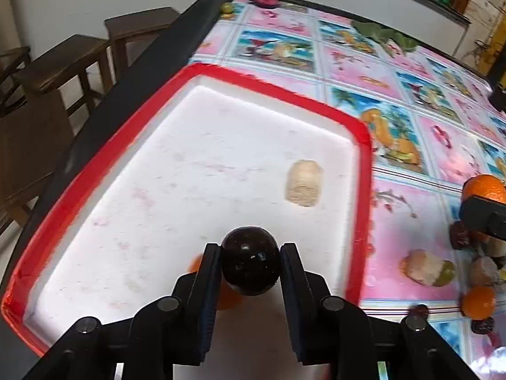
Lowering the maximum range of a depth filter until one of the beige chunk at <304, 174> or the dark purple round fruit at <249, 249> is dropped, which goes first?
Answer:
The beige chunk
Leaving out the nearer of the beige chunk at <304, 174> and the dark purple round fruit at <249, 249> to the camera, is the dark purple round fruit at <249, 249> the one left?
Answer:
No
